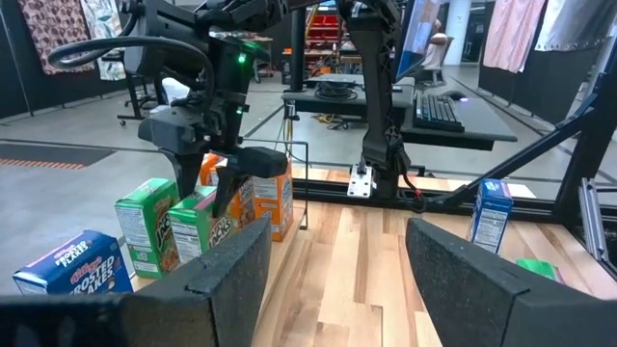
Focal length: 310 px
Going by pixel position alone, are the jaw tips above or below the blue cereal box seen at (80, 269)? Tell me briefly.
The jaw tips appear above the blue cereal box seen at (80, 269) in the camera image.
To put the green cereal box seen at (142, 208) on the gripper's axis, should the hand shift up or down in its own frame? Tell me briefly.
The gripper should go down.
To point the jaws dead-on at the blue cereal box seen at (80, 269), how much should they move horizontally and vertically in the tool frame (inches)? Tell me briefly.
I'd say 9.0 inches to the left and 5.0 inches down.
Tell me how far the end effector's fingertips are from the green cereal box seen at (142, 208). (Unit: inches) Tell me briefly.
My estimate: 13.8 inches.
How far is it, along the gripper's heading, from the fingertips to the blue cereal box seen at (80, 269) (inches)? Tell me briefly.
Approximately 5.8 inches.
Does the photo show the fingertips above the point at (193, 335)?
Yes.
